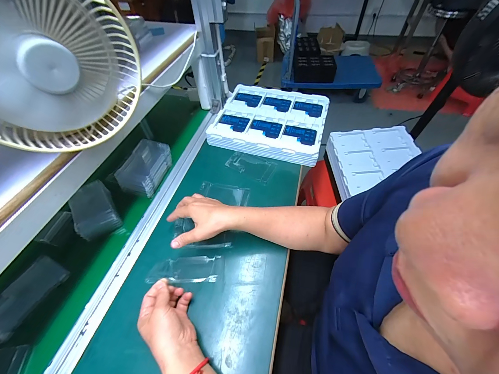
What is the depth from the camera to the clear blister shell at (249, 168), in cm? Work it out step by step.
Opposite edges: (230, 156), (271, 175)
Physical span across the line of sight ~ 12.5 cm
Apparent span = sqrt((271 - 230)**2 + (175 - 156)**2) = 45 px
Focal length ~ 220 px
Depth = focal length * physical span / apparent span = 220 * 12.5 / 45 = 61.1 cm
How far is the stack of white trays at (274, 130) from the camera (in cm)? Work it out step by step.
Opposite edges: (206, 129), (319, 152)
Physical span across the line of sight ~ 36.1 cm
Apparent span = sqrt((319 - 206)**2 + (152 - 129)**2) = 115 px
Depth = focal length * physical span / apparent span = 220 * 36.1 / 115 = 69.1 cm
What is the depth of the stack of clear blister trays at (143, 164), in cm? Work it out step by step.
Opposite edges: (159, 142), (128, 192)
Physical span across the line of sight ~ 14.8 cm
Apparent span = sqrt((159 - 128)**2 + (192 - 142)**2) = 59 px
Depth = focal length * physical span / apparent span = 220 * 14.8 / 59 = 55.2 cm
